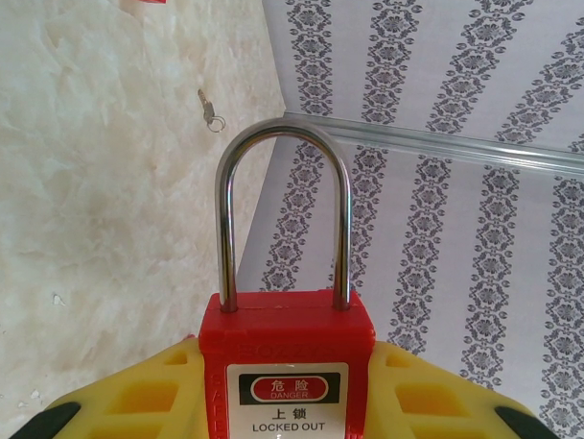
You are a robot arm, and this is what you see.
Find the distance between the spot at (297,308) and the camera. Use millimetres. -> 90 millimetres.
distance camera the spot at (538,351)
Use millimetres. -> 681 millimetres.
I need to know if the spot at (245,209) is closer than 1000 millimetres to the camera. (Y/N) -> Y.
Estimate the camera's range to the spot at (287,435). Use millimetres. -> 86 millimetres.
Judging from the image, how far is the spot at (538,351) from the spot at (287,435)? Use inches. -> 30.2 inches.
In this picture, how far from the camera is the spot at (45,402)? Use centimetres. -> 28.9 centimetres.
